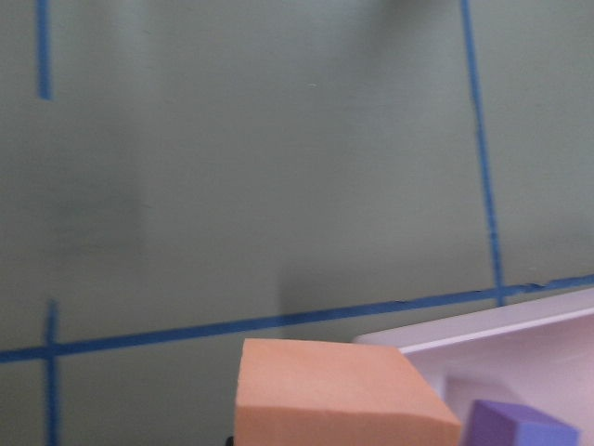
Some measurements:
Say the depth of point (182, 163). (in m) 0.369 m.
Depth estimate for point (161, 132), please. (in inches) 14.5 in.
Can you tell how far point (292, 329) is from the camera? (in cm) 37.6 cm.
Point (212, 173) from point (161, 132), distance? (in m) 0.054 m.
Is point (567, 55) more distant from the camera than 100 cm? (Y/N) N.
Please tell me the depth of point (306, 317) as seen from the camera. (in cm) 37.9 cm.
